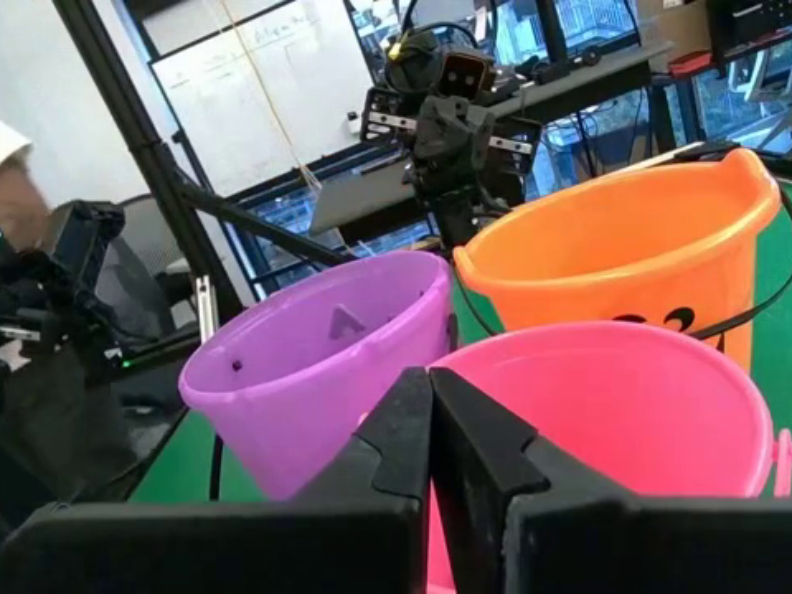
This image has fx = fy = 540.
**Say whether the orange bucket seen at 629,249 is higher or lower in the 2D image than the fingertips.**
higher

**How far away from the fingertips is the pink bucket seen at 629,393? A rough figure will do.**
16 centimetres

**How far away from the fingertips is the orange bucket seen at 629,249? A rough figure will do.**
30 centimetres

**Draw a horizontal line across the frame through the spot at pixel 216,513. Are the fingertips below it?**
no

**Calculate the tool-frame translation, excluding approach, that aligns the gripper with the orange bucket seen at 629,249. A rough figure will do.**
16 centimetres right, then 4 centimetres down

